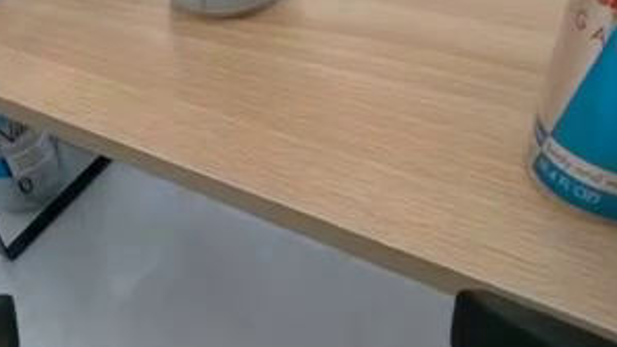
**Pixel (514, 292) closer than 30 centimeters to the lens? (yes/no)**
yes

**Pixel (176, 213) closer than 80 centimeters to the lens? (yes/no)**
yes

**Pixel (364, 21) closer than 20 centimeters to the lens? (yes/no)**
no

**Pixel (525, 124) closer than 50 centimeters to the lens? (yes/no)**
yes

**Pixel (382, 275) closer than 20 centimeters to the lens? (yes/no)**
no

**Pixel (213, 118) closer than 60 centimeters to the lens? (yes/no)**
yes

